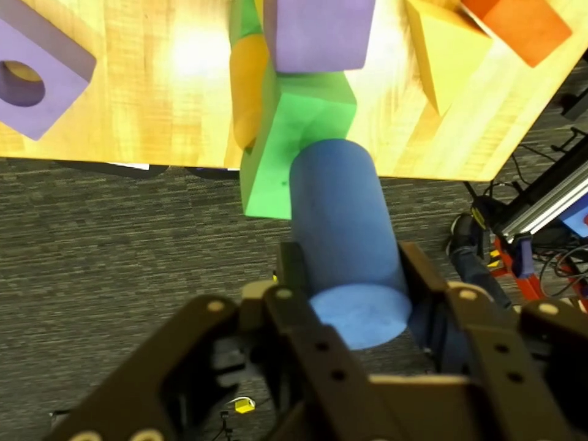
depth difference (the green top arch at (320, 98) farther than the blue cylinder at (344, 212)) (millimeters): 31
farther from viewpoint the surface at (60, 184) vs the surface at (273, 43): surface at (60, 184)
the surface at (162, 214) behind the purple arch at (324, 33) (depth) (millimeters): 1887
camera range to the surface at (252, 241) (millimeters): 2292
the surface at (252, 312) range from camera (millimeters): 123
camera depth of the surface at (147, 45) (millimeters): 358
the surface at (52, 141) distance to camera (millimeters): 408
